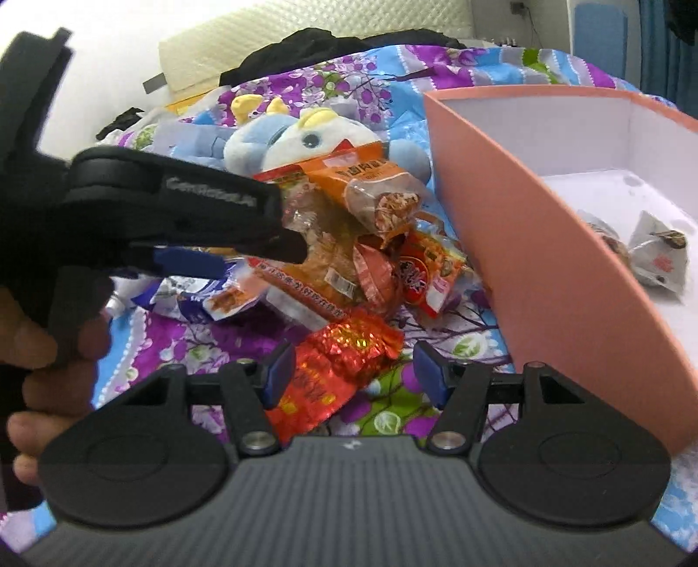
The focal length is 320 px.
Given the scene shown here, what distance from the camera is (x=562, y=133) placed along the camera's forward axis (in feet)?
1.02

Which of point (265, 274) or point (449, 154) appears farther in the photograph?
point (449, 154)

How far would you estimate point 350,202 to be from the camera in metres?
0.24

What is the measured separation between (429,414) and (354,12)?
6.350ft

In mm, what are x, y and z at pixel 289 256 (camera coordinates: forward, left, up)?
(167, 35, 7)

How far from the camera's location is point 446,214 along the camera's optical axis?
12.56 inches

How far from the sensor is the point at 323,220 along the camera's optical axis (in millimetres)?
257

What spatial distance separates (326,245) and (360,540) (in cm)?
22.5

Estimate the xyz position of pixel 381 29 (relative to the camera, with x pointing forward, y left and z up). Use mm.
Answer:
(1443, -145, 1347)

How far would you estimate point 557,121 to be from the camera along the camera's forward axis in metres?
0.30

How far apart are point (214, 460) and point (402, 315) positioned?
199 mm

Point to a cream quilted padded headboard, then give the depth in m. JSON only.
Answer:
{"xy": [313, 21], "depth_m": 1.398}

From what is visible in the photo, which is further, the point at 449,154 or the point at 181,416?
the point at 449,154

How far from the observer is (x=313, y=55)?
2.326 ft

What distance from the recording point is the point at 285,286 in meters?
0.22

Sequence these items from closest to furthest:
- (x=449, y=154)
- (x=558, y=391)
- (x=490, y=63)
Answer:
(x=558, y=391) → (x=449, y=154) → (x=490, y=63)

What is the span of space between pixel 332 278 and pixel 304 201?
0.07 metres

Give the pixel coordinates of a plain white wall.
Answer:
(113, 39)

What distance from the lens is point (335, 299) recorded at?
9.10 inches
